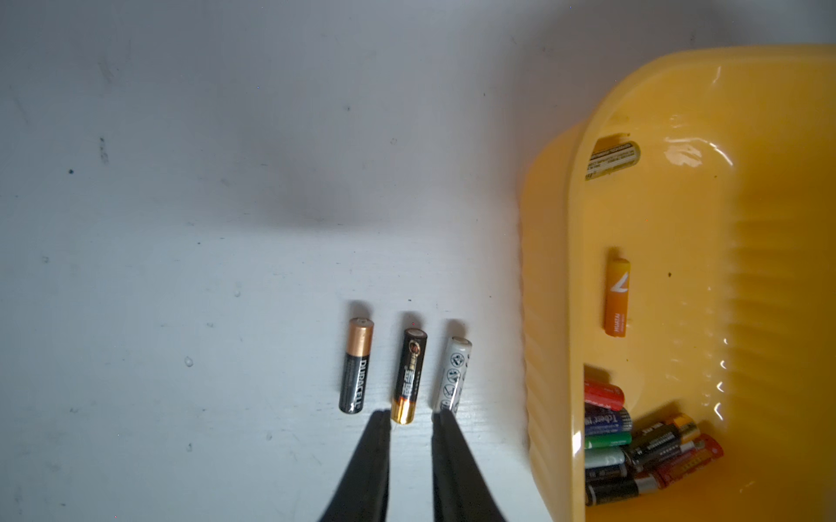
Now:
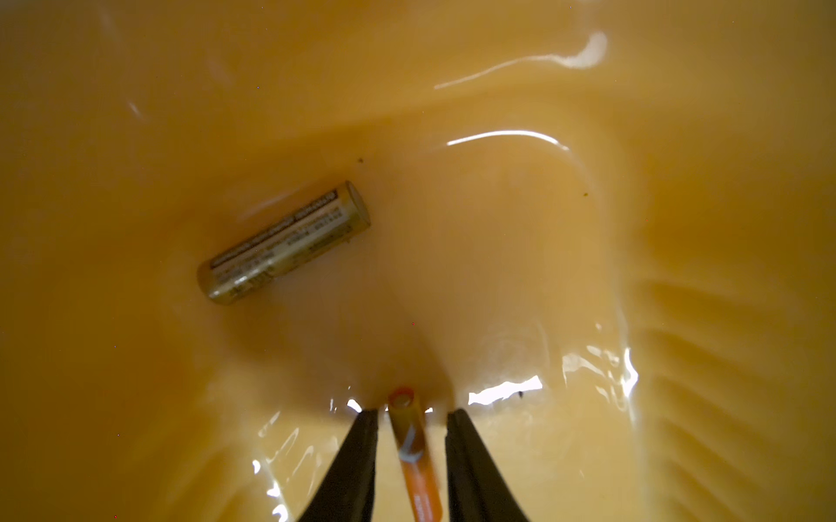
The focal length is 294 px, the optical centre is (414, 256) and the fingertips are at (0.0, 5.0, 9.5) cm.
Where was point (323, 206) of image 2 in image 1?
[625, 149]
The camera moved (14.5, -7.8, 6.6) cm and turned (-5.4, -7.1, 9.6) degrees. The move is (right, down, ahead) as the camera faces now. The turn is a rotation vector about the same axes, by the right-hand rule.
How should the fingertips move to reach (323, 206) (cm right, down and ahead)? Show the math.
Match in image 1: (625, 149)
Lens distortion: small
Corrected for the turn = (625, 149) rotated by (5.4, 7.1, -9.6) degrees = (671, 60)
Disparity in x = 671 - 323 = 348 px
Pixels from centre = 671 - 414 = 257 px
Depth = (focal length × move right - pixels from centre × move ahead) / disparity = (294 × 14.5 - 257 × 6.6) / 348 = (4263 - 1696.2) / 348 = 2566.8 / 348 = 7.4 cm
Right of the camera = (x - centre x) × depth / focal length = (323 - 414) × 7.4 / 294 = -2.3 cm
Down from the camera = (y - centre y) × depth / focal length = (206 - 256) × 7.4 / 294 = -1.3 cm
From the fingertips = (right, down, depth) - fingertips = (-2.3, -1.3, 7.4) - (0.0, 5.0, 9.5) = (-2.3, -6.3, -2.1) cm
If I closed now, would that point be between the fingertips? no
